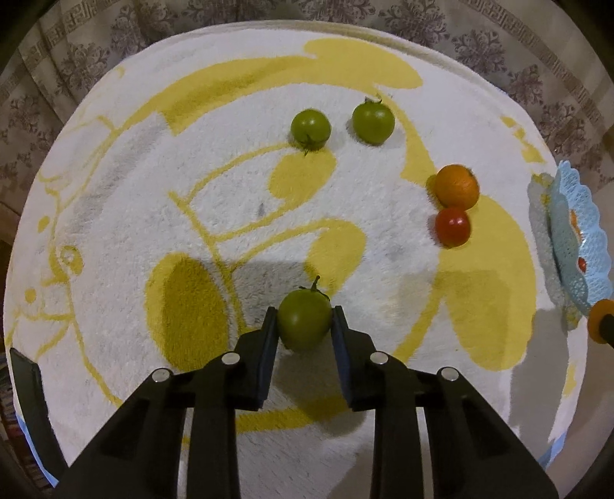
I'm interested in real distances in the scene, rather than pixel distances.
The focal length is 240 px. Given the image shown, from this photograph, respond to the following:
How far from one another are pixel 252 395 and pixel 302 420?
3.05 inches

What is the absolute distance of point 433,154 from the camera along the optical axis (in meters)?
0.177

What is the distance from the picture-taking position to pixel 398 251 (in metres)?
0.150

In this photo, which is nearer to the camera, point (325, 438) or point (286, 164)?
point (325, 438)

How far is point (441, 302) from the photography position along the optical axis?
14.2 cm

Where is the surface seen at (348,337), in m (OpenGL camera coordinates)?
(0.018, -0.035, -0.092)

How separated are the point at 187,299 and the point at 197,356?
35 millimetres

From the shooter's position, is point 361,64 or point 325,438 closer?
point 325,438

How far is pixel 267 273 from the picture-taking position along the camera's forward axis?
0.139m

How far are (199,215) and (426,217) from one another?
0.161 m

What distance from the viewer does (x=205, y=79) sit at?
17.4 cm

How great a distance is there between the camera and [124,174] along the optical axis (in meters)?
0.144

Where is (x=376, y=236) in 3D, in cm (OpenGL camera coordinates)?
(4.7, 1.1, -15.2)

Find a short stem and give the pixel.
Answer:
(314, 285)

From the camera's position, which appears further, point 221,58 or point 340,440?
point 221,58

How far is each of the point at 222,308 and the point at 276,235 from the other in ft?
0.180

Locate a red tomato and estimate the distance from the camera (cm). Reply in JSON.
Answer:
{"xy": [453, 227], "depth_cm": 13.8}

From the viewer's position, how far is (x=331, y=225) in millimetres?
151

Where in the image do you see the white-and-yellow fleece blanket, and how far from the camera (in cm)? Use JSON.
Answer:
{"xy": [134, 184], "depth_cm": 14.3}

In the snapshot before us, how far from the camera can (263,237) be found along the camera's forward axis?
14.4 centimetres
